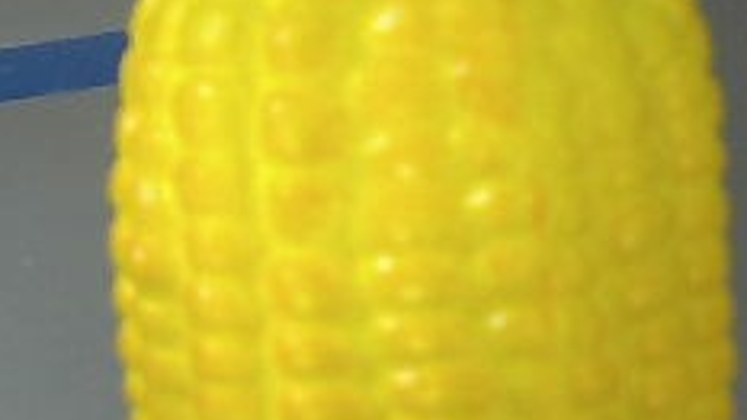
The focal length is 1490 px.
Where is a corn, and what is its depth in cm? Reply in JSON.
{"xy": [418, 242], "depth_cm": 10.8}
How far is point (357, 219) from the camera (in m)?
0.11
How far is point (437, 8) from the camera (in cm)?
11.1
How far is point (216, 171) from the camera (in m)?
0.11
